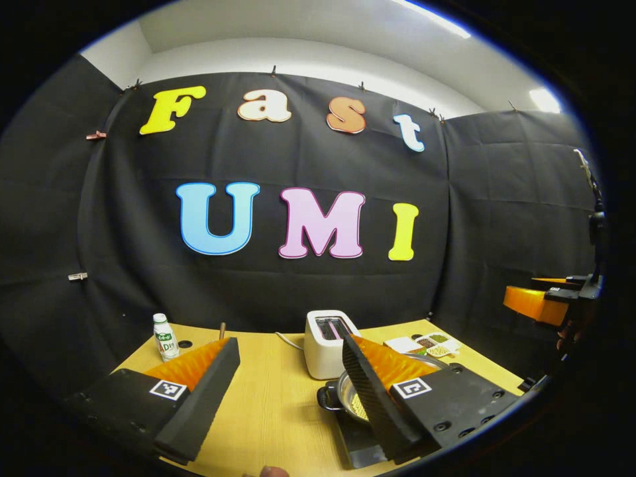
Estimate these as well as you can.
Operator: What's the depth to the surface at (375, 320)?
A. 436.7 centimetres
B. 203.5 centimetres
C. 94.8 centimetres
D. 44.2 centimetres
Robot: C. 94.8 centimetres
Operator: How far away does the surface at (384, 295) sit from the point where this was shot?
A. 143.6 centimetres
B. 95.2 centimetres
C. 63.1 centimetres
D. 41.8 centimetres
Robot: B. 95.2 centimetres
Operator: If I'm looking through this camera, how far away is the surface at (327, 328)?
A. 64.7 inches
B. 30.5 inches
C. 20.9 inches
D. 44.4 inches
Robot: C. 20.9 inches
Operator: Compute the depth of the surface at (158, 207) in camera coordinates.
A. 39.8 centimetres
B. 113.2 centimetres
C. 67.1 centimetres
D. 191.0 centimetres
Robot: C. 67.1 centimetres
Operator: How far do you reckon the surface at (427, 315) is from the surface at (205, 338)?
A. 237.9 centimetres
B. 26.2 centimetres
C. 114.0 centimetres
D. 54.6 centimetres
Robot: C. 114.0 centimetres
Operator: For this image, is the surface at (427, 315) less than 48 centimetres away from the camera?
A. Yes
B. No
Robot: B. No
